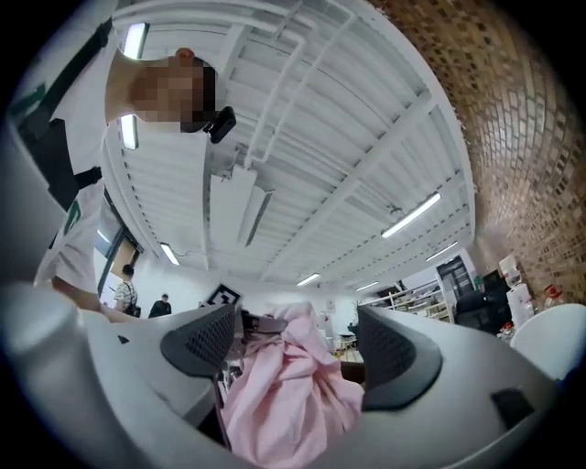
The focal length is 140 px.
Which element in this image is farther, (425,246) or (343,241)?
(425,246)

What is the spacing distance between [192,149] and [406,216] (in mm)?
3152

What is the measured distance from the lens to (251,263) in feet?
12.746

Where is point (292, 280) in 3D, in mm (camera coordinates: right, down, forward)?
(-154, 1673, 5020)

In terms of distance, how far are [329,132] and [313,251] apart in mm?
2681

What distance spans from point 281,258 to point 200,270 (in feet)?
9.526

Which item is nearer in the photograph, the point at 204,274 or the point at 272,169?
the point at 272,169

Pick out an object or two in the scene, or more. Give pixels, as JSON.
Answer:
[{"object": "pink garment", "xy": [285, 403]}]

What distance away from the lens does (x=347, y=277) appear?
210.46 inches

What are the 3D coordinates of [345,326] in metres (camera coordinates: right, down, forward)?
(2.013, 3.732, 4.938)

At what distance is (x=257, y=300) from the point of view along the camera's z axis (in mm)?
4337

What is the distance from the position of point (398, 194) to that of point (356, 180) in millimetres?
1062

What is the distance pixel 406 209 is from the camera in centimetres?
228.4

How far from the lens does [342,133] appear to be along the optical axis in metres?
1.310

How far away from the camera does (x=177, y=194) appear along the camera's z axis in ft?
5.766

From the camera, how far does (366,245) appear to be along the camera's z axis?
3.249 metres

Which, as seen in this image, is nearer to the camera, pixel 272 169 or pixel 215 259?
pixel 272 169

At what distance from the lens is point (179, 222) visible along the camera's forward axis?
2.249 meters
